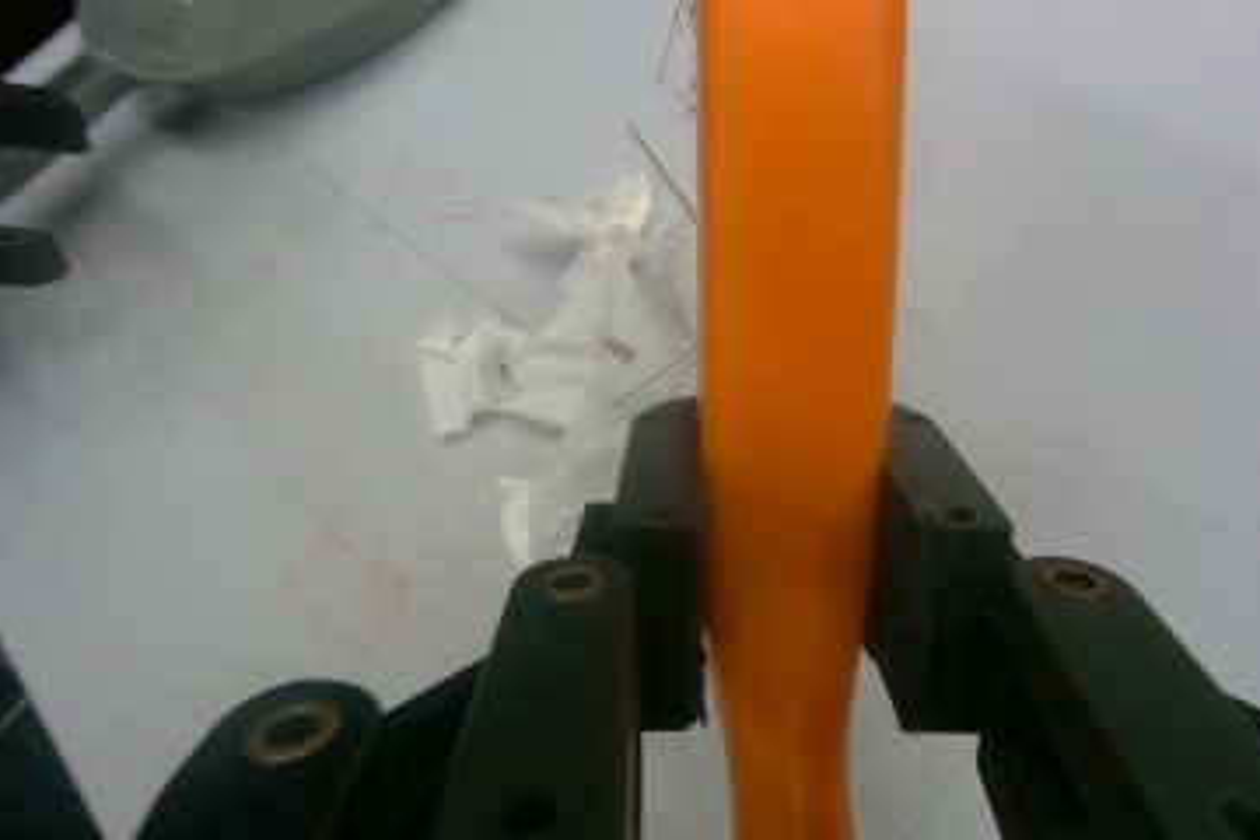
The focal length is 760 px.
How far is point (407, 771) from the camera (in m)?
0.063
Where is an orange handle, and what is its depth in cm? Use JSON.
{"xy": [799, 57], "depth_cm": 7.7}
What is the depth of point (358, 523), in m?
0.249
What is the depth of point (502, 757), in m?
0.051
